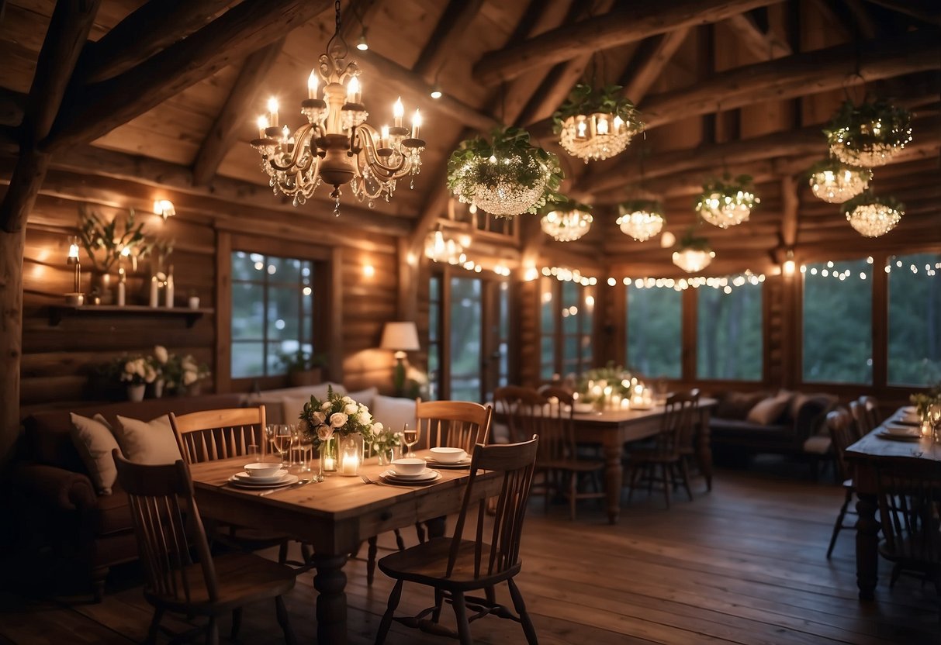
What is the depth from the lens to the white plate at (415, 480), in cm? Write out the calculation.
Edges: (380, 479), (440, 476)
Physical size parallel to the image plane: about 26.6 cm
Apparent size = sqrt((440 - 380)^2 + (479 - 476)^2) = 60 px
Focal length: about 720 px
Distance = focal length * physical size / apparent size = 720 * 26.6 / 60 = 319.2 cm
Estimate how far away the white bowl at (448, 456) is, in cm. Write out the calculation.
Edges: (430, 454), (467, 455)
Physical size parallel to the image plane: about 18.3 cm
Apparent size = sqrt((467 - 430)^2 + (455 - 454)^2) = 37 px
Distance = focal length * physical size / apparent size = 720 * 18.3 / 37 = 356.1 cm
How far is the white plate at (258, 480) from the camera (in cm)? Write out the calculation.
Edges: (232, 479), (290, 476)
Physical size parallel to the image plane: about 25.0 cm
Apparent size = sqrt((290 - 232)^2 + (479 - 476)^2) = 58 px
Distance = focal length * physical size / apparent size = 720 * 25.0 / 58 = 310.3 cm
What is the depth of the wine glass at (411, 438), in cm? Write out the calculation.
Edges: (417, 428), (406, 454)
Physical size parallel to the image plane: about 13.9 cm
Apparent size = sqrt((417 - 406)^2 + (454 - 428)^2) = 28 px
Distance = focal length * physical size / apparent size = 720 * 13.9 / 28 = 357.4 cm
